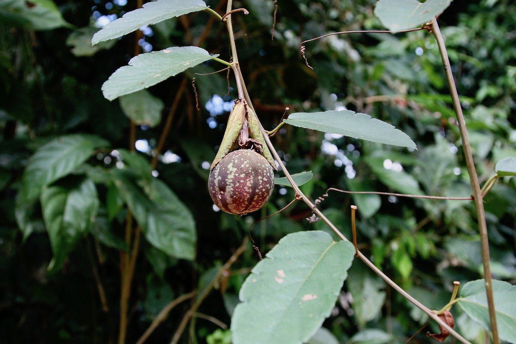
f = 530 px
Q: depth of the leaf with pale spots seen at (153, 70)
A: 368 mm
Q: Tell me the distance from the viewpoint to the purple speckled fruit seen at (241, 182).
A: 373 mm
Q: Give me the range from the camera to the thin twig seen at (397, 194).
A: 406 mm
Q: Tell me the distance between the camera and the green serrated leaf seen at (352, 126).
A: 392 mm
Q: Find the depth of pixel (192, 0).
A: 415 mm
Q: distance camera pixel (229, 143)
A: 378 mm
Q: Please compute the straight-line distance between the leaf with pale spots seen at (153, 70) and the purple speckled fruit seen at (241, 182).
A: 100 mm
